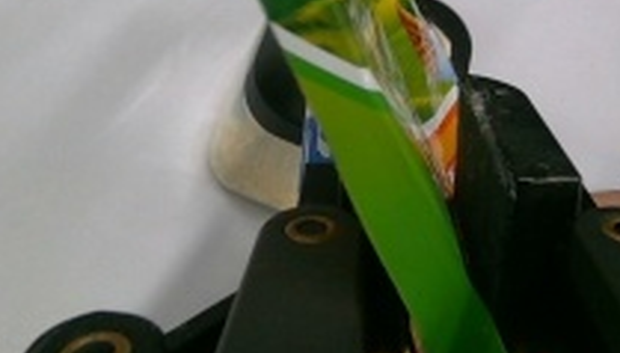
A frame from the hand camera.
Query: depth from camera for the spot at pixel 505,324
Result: 8 cm
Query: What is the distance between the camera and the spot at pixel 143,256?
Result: 26 cm
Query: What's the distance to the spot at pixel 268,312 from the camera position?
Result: 7 cm
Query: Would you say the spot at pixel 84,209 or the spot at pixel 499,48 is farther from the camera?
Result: the spot at pixel 499,48
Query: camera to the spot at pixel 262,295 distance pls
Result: 7 cm
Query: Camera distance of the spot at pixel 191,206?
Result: 27 cm
